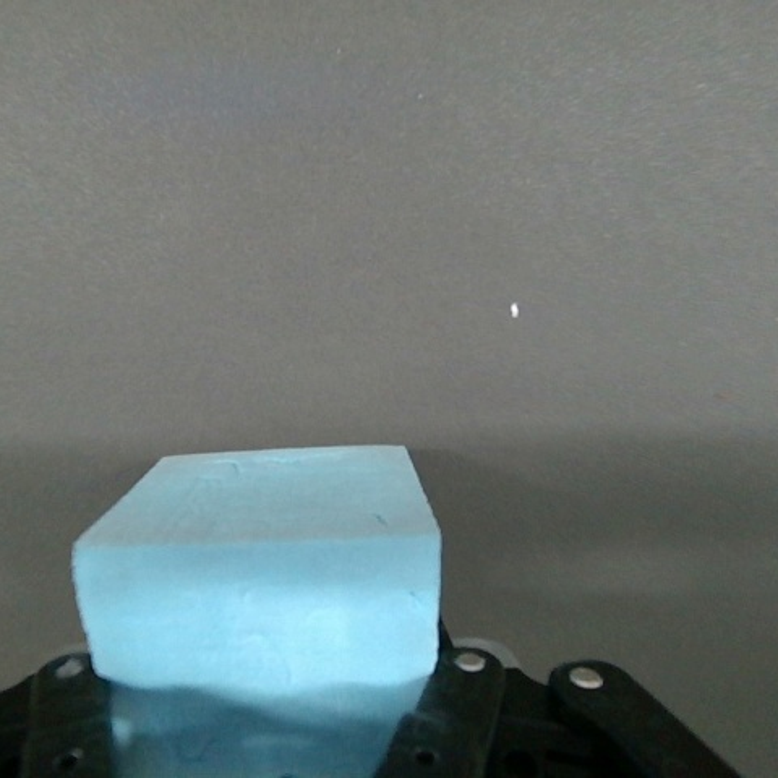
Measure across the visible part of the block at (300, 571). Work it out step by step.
Actual size ~ 6.0 cm
Endpoints: (75, 585), (438, 564)
Apparent size = sqrt((438 - 75)**2 + (585 - 564)**2) = 364 px
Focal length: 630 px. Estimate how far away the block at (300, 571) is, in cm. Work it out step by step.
Distance = focal length * actual size / apparent size = 630 * 6.0 / 364 = 10.4 cm
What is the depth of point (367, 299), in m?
0.169
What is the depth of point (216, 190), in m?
0.165
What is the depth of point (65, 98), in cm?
16.2
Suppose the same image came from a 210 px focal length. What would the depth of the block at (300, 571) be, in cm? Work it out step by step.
Distance = focal length * actual size / apparent size = 210 * 6.0 / 364 = 3.5 cm
